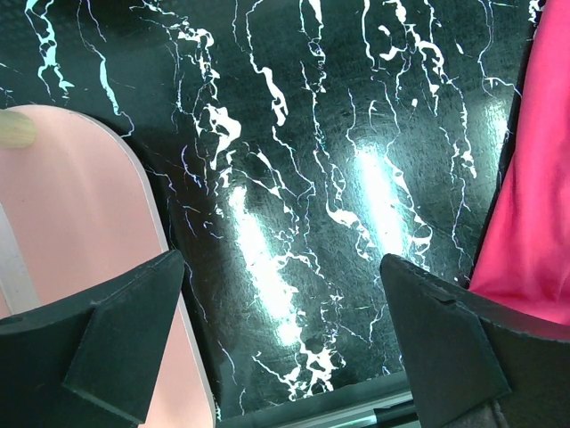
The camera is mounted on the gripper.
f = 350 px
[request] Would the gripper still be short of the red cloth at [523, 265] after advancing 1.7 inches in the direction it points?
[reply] yep
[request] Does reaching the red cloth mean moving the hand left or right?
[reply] right
